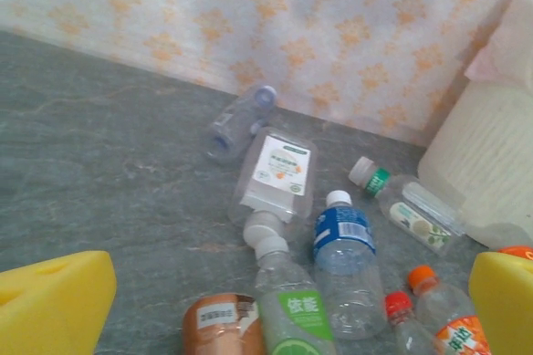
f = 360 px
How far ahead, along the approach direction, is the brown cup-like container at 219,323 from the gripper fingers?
9.9 cm

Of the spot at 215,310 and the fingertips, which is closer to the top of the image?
the fingertips

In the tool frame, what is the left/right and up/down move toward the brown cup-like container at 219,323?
left: 5.1 cm / down: 15.6 cm

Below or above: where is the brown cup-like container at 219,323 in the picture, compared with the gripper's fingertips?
below

